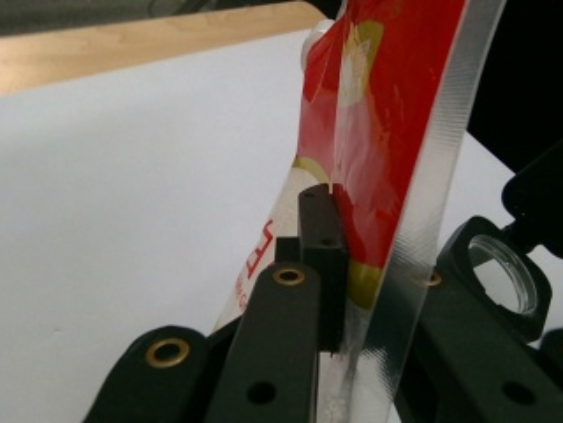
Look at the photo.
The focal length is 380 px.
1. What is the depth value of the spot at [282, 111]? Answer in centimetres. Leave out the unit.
37.8
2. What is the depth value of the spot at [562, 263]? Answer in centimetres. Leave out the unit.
42.3
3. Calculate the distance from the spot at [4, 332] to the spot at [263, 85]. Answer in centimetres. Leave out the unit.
29.6
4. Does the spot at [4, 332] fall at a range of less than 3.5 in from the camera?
nope
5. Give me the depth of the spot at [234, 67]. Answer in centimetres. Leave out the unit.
38.5
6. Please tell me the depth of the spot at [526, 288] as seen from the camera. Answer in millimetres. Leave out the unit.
251
